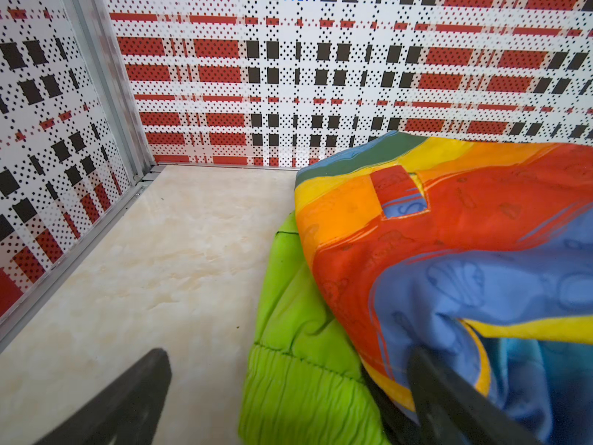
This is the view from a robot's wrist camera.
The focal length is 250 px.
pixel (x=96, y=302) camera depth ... 23cm.
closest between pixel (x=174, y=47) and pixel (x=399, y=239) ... Pixel (x=399, y=239).
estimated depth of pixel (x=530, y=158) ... 17cm.
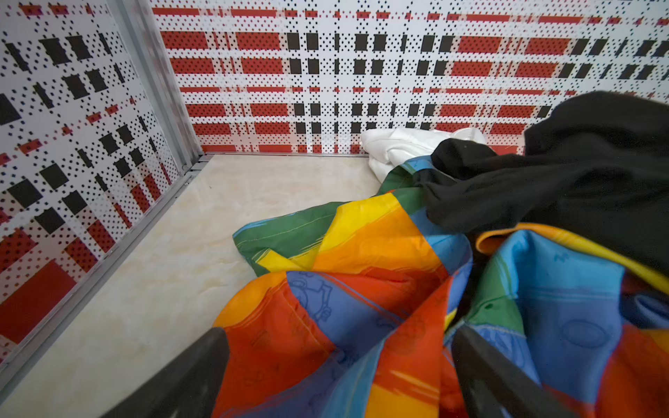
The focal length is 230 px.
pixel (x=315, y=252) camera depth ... 26cm.
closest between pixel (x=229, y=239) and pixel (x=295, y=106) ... Pixel (x=229, y=239).
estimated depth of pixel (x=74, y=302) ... 26cm.
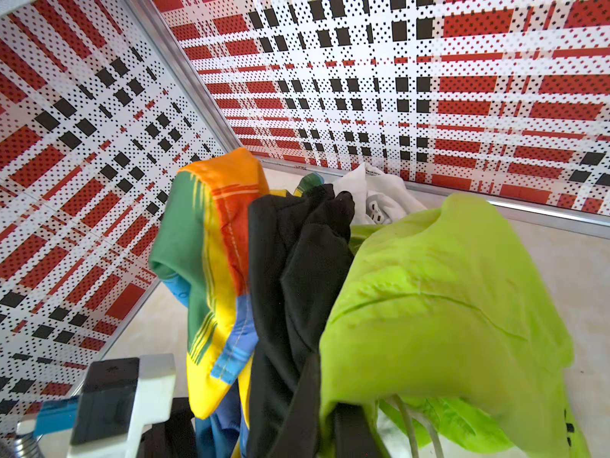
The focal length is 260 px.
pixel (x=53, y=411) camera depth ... 16cm.
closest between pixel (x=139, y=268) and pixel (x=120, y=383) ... Pixel (x=120, y=383).
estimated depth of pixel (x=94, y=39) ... 45cm.
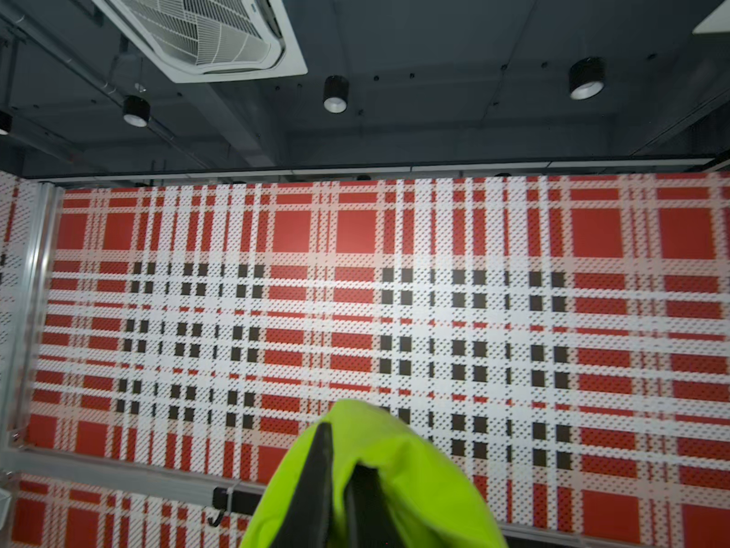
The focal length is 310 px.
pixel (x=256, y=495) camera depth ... 46cm.
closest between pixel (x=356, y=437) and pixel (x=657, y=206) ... Pixel (x=356, y=437).
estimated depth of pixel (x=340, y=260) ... 51cm.
